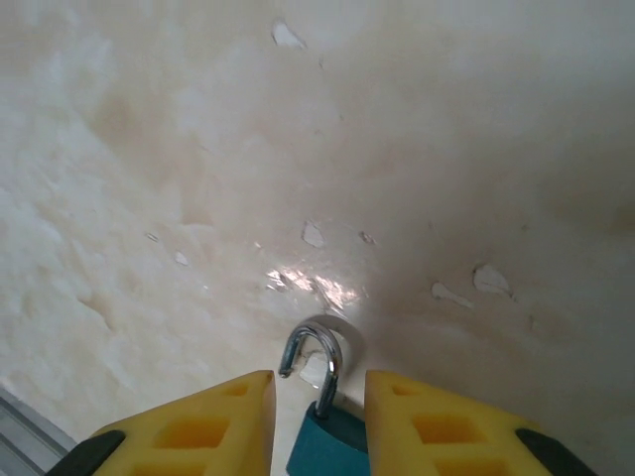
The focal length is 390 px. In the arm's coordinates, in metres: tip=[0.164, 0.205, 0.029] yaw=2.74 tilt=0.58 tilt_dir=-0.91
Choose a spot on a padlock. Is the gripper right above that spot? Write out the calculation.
Padlock: pixel (327, 448)
Going straight down, the gripper lands at: (355, 355)
Gap right in the picture: about -0.003 m
Gap up in the picture: about -0.024 m
Picture right, in the arm's axes = (cos(yaw), sin(yaw)) = (cos(2.74), sin(2.74)) = (-0.920, 0.391)
Picture up, in the arm's axes = (-sin(yaw), cos(yaw)) = (-0.391, -0.920)
Move = gap right * picture right + gap up * picture up = -0.003 * (-0.920, 0.391) + (-0.024) * (-0.391, -0.920) = (0.012, 0.021) m
Goal = tip + move = (0.164, 0.205) + (0.012, 0.021) = (0.176, 0.226) m
Distance to move = sqrt(0.012^2 + 0.021^2) = 0.024 m
Lined up (within 0.02 m)? 0.024 >= 0.02, so no
